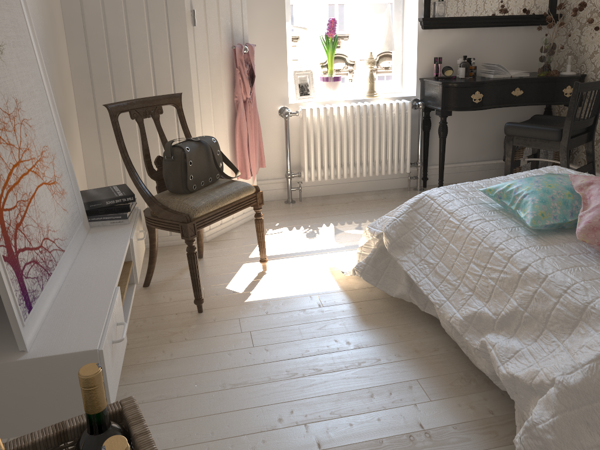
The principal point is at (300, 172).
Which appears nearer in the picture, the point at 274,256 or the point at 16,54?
the point at 16,54

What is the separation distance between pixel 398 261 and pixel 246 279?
2.72 ft

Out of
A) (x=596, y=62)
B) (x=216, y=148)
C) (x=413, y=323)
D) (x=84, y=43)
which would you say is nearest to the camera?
(x=413, y=323)

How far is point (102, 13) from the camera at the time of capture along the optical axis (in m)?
2.64

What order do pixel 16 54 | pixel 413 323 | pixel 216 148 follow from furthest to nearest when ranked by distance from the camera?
pixel 216 148, pixel 413 323, pixel 16 54

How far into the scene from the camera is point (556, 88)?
3.55 metres

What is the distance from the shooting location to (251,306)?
2.31 m

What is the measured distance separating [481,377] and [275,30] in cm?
250

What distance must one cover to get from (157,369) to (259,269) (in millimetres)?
861

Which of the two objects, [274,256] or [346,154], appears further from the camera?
[346,154]

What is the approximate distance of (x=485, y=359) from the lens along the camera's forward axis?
1645 mm

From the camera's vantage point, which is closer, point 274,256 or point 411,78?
point 274,256

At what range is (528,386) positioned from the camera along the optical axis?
50.8 inches

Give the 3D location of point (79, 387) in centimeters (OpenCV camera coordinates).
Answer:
(-54, 53, 127)

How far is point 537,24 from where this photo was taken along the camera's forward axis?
12.5ft

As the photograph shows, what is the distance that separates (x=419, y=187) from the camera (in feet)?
12.7

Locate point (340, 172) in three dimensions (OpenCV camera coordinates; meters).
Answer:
(0.29, 0.00, 3.65)

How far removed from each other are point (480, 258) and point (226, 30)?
1971 millimetres

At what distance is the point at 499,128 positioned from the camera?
4007 mm

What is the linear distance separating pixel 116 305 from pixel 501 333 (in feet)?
3.74

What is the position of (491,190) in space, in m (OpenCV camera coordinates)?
(0.72, 0.07, 1.95)

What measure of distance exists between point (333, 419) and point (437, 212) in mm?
894

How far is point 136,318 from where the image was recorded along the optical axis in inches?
88.2
